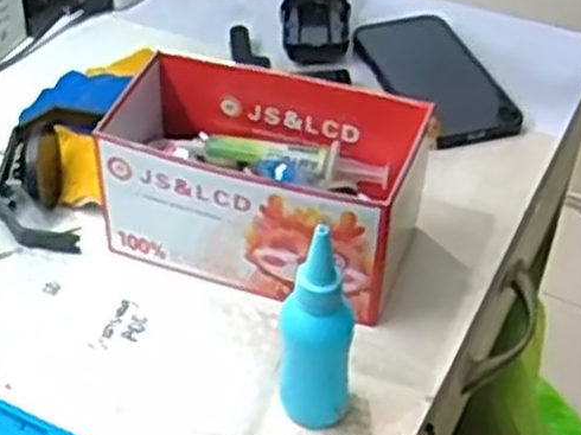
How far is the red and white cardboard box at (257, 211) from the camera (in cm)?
55.7
